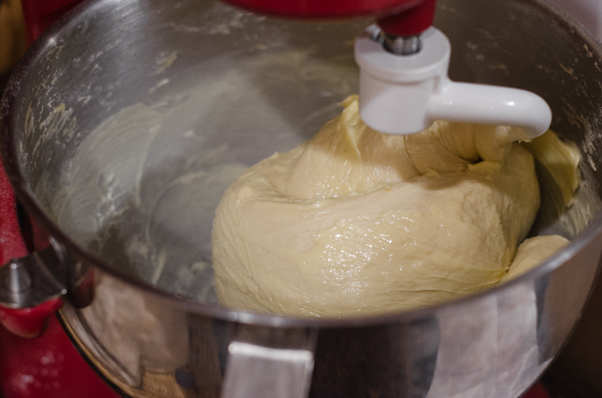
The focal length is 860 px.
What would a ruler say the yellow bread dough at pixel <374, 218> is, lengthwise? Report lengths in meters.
0.155 metres.

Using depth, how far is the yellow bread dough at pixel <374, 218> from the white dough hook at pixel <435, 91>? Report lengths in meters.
0.094 metres.

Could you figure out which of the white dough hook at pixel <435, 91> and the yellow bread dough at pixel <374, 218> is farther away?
The yellow bread dough.

